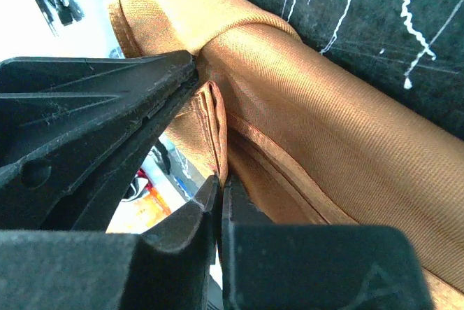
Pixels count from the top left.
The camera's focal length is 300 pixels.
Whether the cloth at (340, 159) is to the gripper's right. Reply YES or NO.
YES

